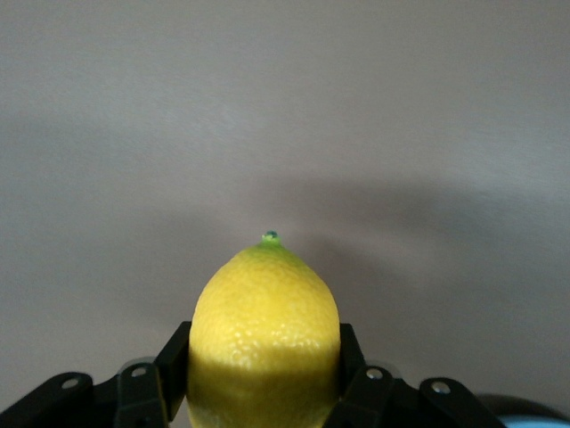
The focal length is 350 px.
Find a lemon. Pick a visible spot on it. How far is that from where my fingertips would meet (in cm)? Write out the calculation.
Where the fingertips would meet: pixel (266, 348), depth: about 16.4 cm
Lemon: pixel (265, 336), depth: about 12.0 cm
Ahead = object depth - fingertip depth = 12.0 - 16.4 = -4.4 cm
Right of the fingertips: about 0.3 cm
Down from the fingertips: about -2.1 cm
Straight-line distance = sqrt(ahead^2 + right^2 + down^2) = sqrt((-4.4)^2 + 0.3^2 + (-2.1)^2) = 4.9 cm
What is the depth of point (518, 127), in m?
0.219
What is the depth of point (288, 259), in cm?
14.7
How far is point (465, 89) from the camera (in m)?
0.217
